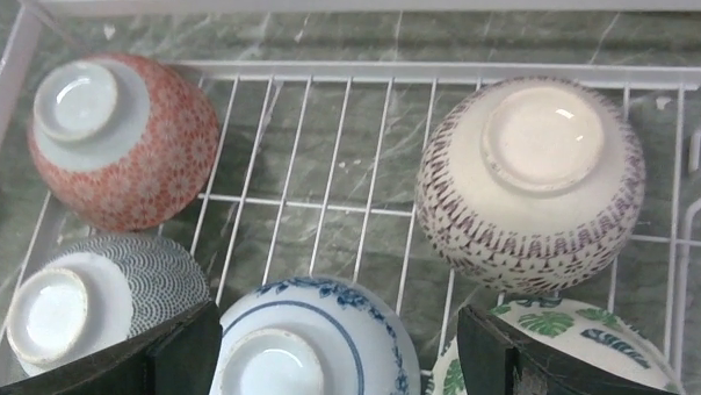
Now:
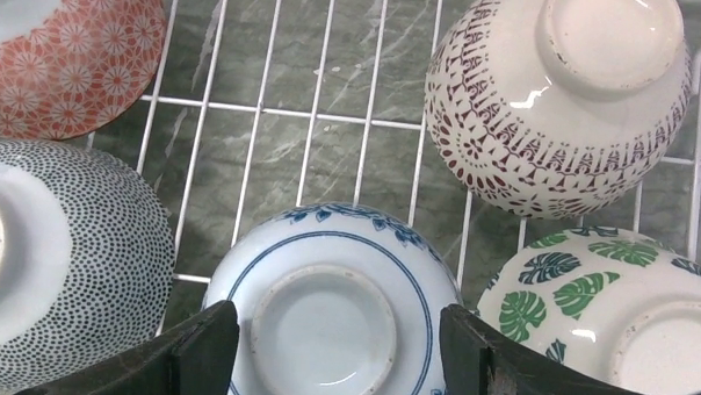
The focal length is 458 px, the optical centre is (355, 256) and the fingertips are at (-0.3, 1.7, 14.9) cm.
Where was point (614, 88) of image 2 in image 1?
[543, 189]
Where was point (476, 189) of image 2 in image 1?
[455, 268]
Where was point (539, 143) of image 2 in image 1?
[491, 232]
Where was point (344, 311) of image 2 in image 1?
[288, 364]
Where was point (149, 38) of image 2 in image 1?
[203, 153]
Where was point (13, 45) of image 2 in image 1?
[108, 170]
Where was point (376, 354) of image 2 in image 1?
out of view
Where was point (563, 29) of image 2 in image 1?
[504, 140]
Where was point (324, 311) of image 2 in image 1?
[274, 365]
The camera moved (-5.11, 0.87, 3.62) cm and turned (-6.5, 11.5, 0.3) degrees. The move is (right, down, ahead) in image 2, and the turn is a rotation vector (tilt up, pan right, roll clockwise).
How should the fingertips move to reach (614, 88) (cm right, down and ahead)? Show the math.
In image 1: (543, 189)
Lens distortion: small
With the camera's turn undone = (543, 189) rotated by (6.5, -11.5, -0.3) degrees = (445, 140)
Disparity in x = 445 - 614 = -169 px
Pixels from centre = 445 - 355 = 90 px
Depth = (focal length * move right - pixels from centre * move ahead) / disparity = (458 * (-5.11) - 90 * 3.62) / (-169) = (-2340.38 - 325.8) / (-169) = -2666.18 / (-169) = 15.8 cm
Right of the camera ≈ 9.1 cm
Down from the camera ≈ -5.9 cm
From the fingertips = (right, down, depth) - fingertips = (9.1, -5.9, 15.8) - (-0.3, 1.7, 14.9) = (9.4, -7.6, 0.9) cm
Between the fingers? no
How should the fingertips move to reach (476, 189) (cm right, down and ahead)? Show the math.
In image 1: (455, 268)
Lens distortion: small
With the camera's turn undone = (455, 268) rotated by (6.5, -11.5, -0.3) degrees = (362, 216)
Disparity in x = 362 - 476 = -114 px
Pixels from centre = 362 - 355 = 7 px
Depth = (focal length * move right - pixels from centre * move ahead) / disparity = (458 * (-5.11) - 7 * 3.62) / (-114) = (-2340.38 - 25.34) / (-114) = -2365.72 / (-114) = 20.8 cm
Right of the camera = (x - centre x) * depth / focal length = (476 - 355) * 20.8 / 458 = 5.5 cm
Down from the camera = (y - centre y) * depth / focal length = (189 - 256) * 20.8 / 458 = -3.0 cm
From the fingertips = (right, down, depth) - fingertips = (5.5, -3.0, 20.8) - (-0.3, 1.7, 14.9) = (5.8, -4.7, 5.9) cm
Between the fingers? no
